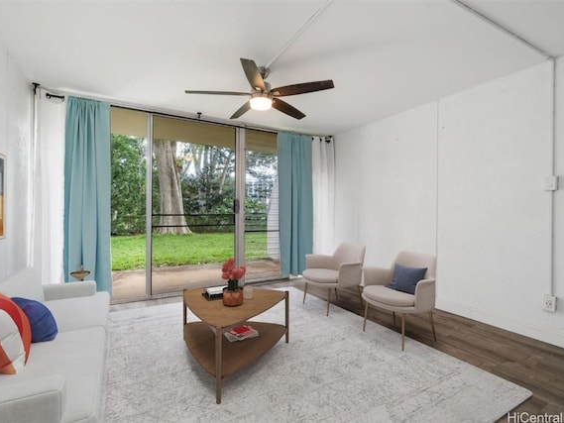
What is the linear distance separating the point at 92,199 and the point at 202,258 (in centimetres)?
294

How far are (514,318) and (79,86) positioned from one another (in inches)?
208

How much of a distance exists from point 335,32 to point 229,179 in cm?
289

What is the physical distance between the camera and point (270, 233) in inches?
198

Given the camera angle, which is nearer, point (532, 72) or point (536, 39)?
point (536, 39)

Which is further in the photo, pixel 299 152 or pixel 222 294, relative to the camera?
pixel 299 152

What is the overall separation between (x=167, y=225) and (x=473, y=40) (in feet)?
14.1

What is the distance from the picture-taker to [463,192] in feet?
11.2

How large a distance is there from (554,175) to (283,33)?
9.07ft

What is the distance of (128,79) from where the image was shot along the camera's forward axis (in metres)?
2.95

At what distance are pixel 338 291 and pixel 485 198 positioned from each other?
7.19ft

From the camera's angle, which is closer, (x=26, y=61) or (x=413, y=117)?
(x=26, y=61)

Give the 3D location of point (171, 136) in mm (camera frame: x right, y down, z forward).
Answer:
(-1635, -1115, 4124)

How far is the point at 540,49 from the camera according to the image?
2.56 m

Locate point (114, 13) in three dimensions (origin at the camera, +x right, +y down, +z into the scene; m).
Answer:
(-1.20, -1.41, 1.97)

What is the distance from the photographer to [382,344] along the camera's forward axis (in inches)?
103

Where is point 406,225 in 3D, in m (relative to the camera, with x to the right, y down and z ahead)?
(1.75, 0.20, 4.05)

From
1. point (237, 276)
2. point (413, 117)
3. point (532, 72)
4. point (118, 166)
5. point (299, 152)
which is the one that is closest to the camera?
point (237, 276)

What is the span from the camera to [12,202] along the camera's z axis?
8.29ft

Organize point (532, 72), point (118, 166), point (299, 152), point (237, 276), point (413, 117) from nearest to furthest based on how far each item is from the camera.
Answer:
point (237, 276) → point (532, 72) → point (413, 117) → point (299, 152) → point (118, 166)

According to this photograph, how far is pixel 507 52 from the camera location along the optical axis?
259cm

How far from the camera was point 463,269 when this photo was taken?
134 inches

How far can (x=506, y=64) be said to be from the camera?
9.23 feet
